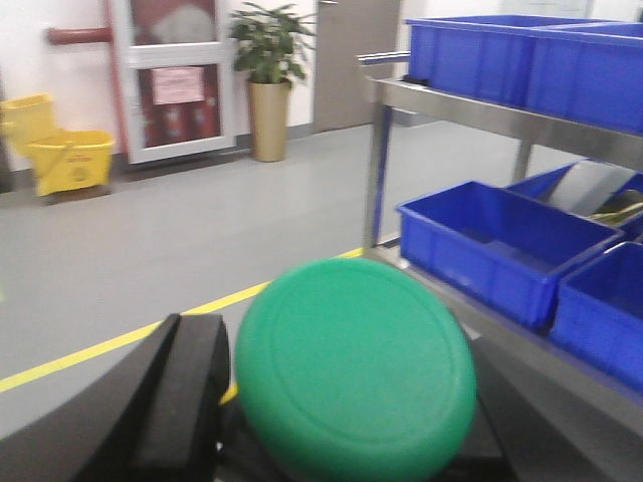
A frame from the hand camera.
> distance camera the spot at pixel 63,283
Depth: 207.1 cm.
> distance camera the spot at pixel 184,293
Depth: 201.6 cm.
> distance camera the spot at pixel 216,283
Depth: 208.5 cm.
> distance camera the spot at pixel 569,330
Depth: 109.8 cm.
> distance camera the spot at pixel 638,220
Depth: 139.3 cm.
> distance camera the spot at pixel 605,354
Depth: 104.2 cm.
